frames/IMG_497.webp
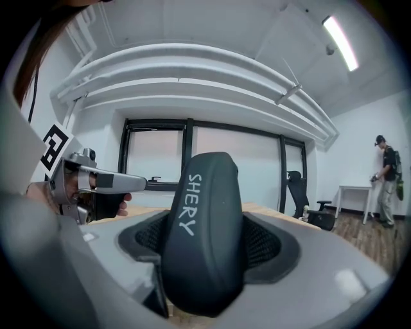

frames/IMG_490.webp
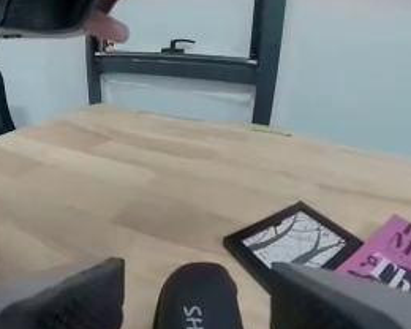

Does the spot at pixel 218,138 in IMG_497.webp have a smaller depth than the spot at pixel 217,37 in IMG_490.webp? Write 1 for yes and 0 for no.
0
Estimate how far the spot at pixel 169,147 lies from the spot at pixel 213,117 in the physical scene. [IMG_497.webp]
Approx. 70 cm
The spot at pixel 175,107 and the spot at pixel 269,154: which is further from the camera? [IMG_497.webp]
The spot at pixel 269,154
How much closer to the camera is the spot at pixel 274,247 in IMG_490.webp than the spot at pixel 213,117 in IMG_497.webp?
91 cm
